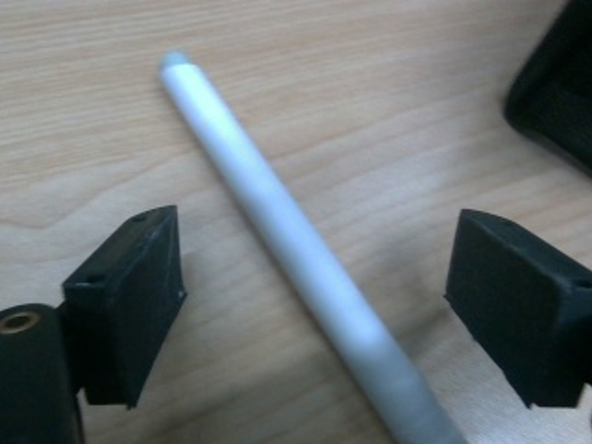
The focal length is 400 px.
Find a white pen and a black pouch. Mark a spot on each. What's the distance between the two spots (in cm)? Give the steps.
White pen: at (389, 378), depth ≈ 9.1 cm
Black pouch: at (591, 91), depth ≈ 10.9 cm
Offset across the image ≈ 9.3 cm
Depth offset = 10.9 − 9.1 = 1.8 cm
Straight-line distance = √(offset across the image² + depth offset²) = √(9.3² + 1.8²) = 9.5 cm
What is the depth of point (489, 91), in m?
0.140
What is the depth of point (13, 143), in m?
0.119
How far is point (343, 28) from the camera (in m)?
0.148
